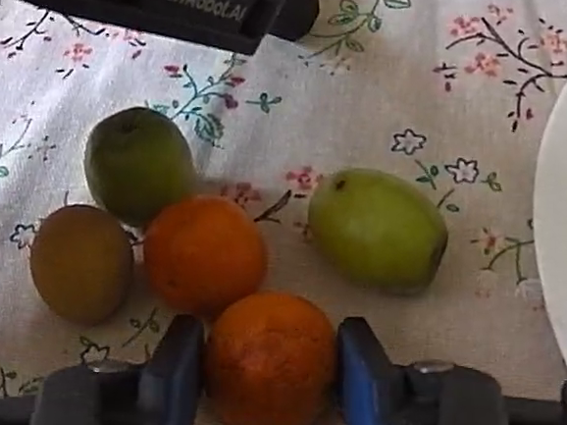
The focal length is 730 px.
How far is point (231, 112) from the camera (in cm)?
22.5
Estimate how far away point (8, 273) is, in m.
0.193
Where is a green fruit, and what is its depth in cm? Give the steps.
Position in the image: (376, 227)
Edges: (310, 202), (442, 258)
Size in pixels = √((442 - 310)² + (258 - 202)²) = 143 px
Actual size ≈ 3.4 cm
Depth = focal length × actual size / size in pixels = 730 × 3.4 / 143 = 17.4 cm
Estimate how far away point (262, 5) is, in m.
0.153
